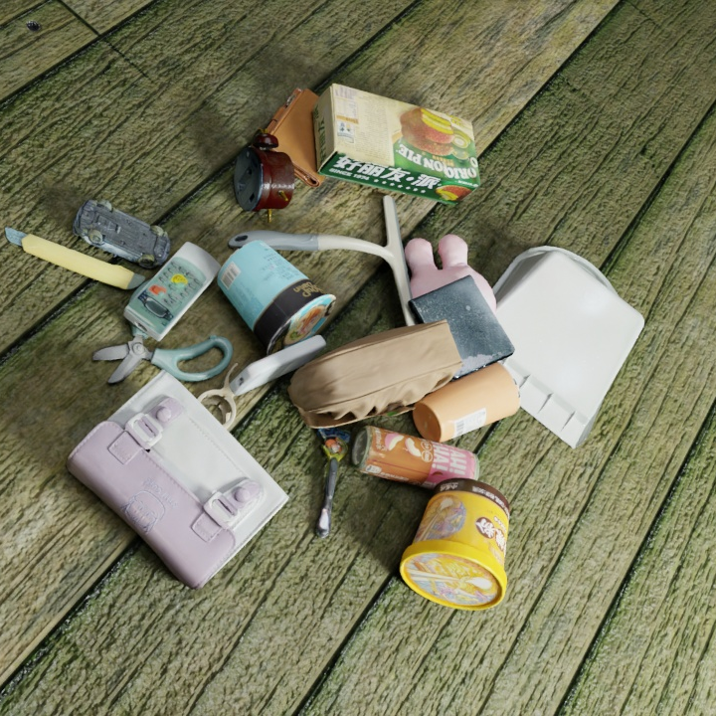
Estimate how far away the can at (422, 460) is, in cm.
110.6
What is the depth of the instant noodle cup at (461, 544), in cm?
105.4
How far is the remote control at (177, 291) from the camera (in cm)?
109.8
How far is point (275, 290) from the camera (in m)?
1.061
